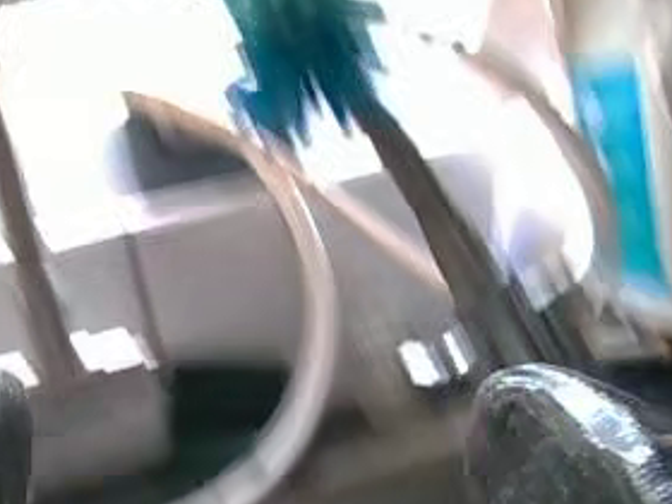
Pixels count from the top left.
What's the camera's distance to the spot at pixel (642, 500)? No need to be exact.
roughly 7 centimetres
The spot at pixel (361, 222) is how far from the camera? No need to be exact.
roughly 49 centimetres
How far does the spot at pixel (438, 428) lie from the point of view of this shot? No need to be exact.
roughly 49 centimetres
Please tell me whether the spot at pixel (104, 186) or the spot at pixel (546, 397) is farther from the camera.
the spot at pixel (104, 186)
Could you work out the distance between the spot at pixel (375, 495) and the spot at pixel (361, 222)? No need to be exact.
roughly 14 centimetres
What is the depth value of the spot at pixel (375, 495)? No need to be exact.
roughly 47 centimetres
